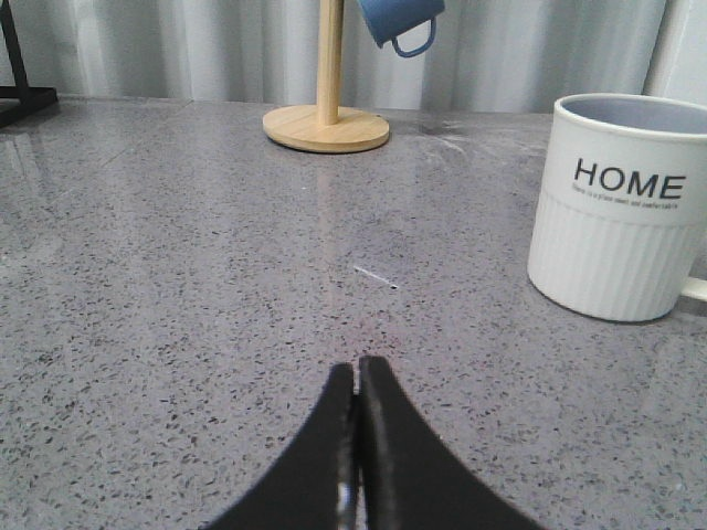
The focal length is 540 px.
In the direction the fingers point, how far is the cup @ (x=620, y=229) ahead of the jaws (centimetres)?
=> 14.1 centimetres
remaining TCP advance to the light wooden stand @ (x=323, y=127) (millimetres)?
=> 440 millimetres
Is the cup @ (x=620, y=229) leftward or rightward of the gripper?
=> right
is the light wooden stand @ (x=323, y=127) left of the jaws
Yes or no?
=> yes
